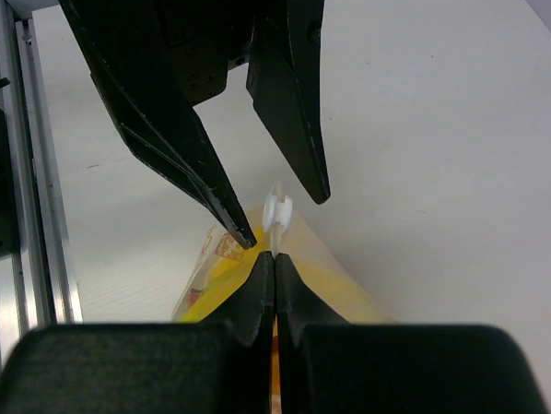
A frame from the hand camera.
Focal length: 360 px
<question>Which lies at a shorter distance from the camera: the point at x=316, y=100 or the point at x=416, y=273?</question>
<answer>the point at x=316, y=100</answer>
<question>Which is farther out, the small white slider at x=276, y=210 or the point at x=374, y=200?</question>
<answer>the point at x=374, y=200</answer>
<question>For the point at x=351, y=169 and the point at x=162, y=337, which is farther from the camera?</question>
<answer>the point at x=351, y=169</answer>
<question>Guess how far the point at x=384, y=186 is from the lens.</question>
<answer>431 millimeters</answer>
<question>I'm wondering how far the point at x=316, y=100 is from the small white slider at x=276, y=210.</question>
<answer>52 millimeters</answer>
